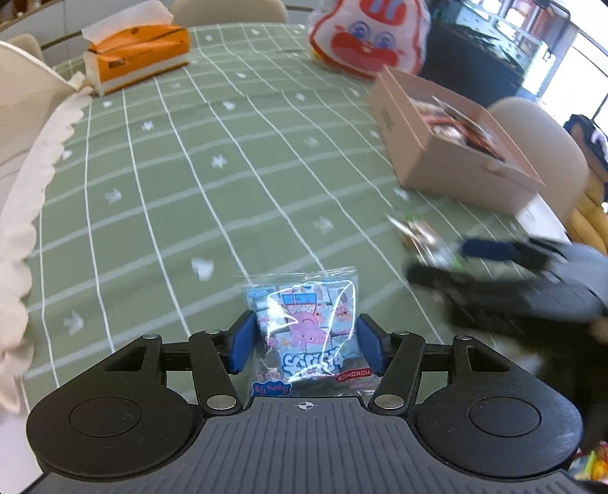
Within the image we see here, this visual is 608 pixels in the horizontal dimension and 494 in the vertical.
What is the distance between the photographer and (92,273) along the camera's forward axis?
6.33 inches

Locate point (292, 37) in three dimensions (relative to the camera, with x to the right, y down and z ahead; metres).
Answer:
(-0.027, -0.462, 0.489)

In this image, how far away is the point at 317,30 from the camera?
0.38m

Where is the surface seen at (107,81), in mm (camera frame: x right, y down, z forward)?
(-274, -236, 271)

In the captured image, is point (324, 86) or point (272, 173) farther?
point (324, 86)

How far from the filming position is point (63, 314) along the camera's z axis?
13.8 centimetres

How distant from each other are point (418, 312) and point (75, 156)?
359mm

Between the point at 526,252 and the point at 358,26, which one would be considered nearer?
the point at 526,252

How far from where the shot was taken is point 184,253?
0.19 m

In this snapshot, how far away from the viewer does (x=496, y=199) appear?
281 mm

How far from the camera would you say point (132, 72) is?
0.29m

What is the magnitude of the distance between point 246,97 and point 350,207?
0.21m

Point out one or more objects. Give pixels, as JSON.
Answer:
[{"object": "clear Peppa Pig packet", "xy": [304, 326]}]

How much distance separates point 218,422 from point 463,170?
293 millimetres

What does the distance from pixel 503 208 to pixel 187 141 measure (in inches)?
14.83

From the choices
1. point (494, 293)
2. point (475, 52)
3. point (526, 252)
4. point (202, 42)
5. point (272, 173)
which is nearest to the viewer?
point (494, 293)

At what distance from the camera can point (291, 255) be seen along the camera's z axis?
204mm

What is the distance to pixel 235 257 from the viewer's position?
0.19 m
